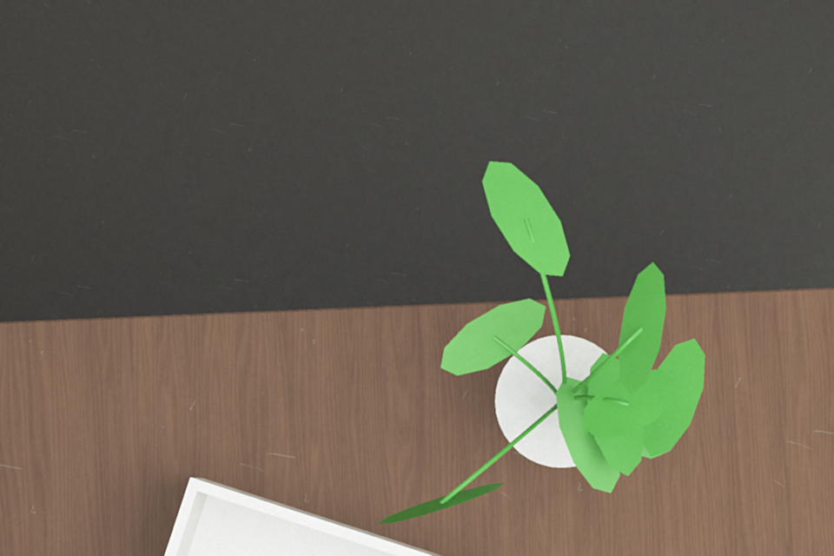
The camera is separated from the spot at pixel 790,505 by 2.3 m.
Seen from the camera, the spot at pixel 188,550 lies at a depth of 2.3 m.
The distance between the camera and the spot at pixel 651,440 comes out to 2.1 m.
Looking through the camera, the spot at pixel 217,228 is about 3.0 m away.
Seen from the camera, the spot at pixel 442,215 lies at a depth of 3.0 m.
